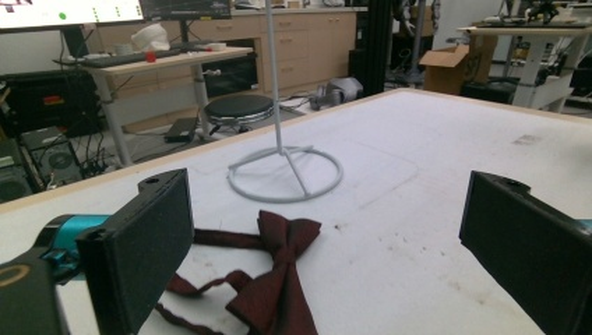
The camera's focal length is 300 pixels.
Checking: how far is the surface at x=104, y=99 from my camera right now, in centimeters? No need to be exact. roughly 154cm
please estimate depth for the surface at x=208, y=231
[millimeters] roughly 261mm
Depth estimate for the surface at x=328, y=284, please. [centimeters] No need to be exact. roughly 22cm
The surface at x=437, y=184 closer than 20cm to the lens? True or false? false
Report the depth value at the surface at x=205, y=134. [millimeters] roughly 2171mm
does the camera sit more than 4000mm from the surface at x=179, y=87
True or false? false
